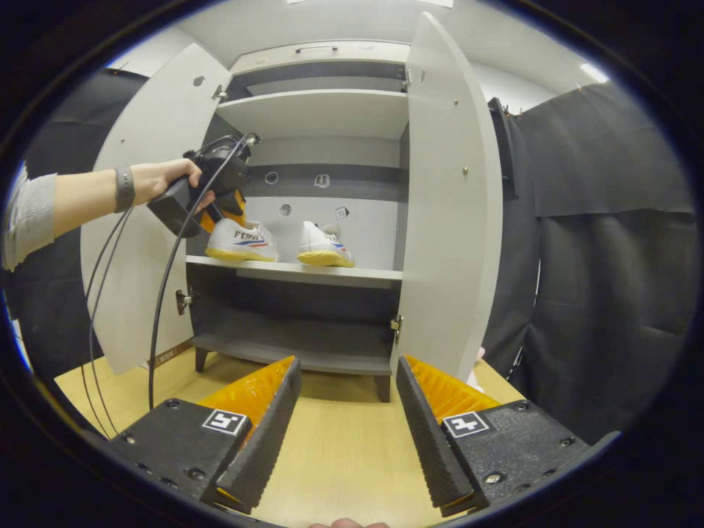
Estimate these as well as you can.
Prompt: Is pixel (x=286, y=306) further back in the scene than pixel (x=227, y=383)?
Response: yes

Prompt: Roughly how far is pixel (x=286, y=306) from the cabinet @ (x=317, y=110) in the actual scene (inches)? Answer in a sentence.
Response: Measured in 3D, the distance from pixel (x=286, y=306) to the cabinet @ (x=317, y=110) is 24.9 inches.

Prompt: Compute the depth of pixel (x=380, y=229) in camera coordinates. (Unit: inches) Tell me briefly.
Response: The depth at pixel (x=380, y=229) is 26.9 inches.

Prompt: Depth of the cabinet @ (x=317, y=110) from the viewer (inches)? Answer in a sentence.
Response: Seen from the camera, the cabinet @ (x=317, y=110) lies at a depth of 18.9 inches.

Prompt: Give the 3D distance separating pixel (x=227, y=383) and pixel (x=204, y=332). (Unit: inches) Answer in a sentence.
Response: Taking depth into account, pixel (x=227, y=383) and pixel (x=204, y=332) are 5.9 inches apart.

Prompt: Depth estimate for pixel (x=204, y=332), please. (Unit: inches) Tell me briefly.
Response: Looking through the camera, pixel (x=204, y=332) is about 17.9 inches away.

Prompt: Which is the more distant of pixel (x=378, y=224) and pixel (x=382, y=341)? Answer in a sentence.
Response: Between pixel (x=382, y=341) and pixel (x=378, y=224), the one that lies farther from the camera is pixel (x=378, y=224).

